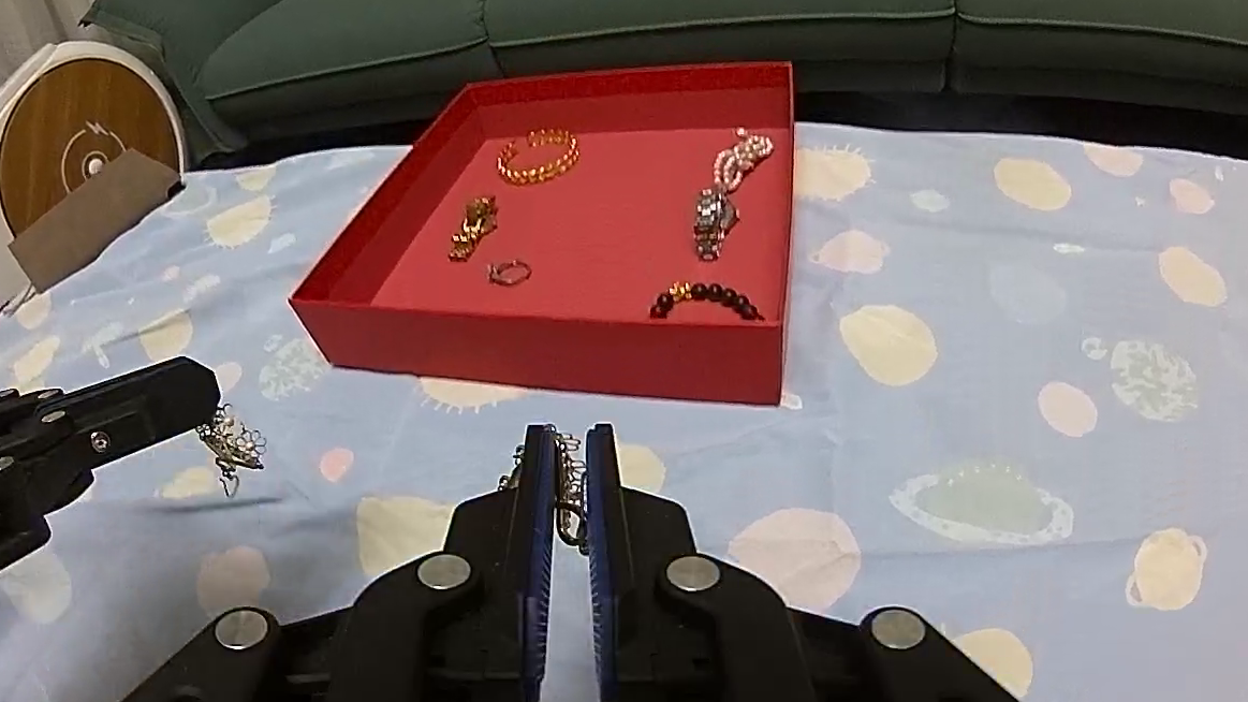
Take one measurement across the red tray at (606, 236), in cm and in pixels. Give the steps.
Physical span ≈ 24.5 cm
Opposite edges: (359, 210), (790, 235)
Apparent span = √((790 - 359)² + (235 - 210)²) = 432 px
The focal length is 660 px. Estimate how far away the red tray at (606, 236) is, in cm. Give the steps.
Distance from the camera = focal length · physical span / apparent span = 660 · 24.5 / 432 = 37.4 cm
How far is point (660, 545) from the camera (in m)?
0.085
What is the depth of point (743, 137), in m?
0.403
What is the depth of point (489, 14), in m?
0.971
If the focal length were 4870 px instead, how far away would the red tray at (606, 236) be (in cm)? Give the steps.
Distance from the camera = focal length · physical span / apparent span = 4870 · 24.5 / 432 = 276.2 cm
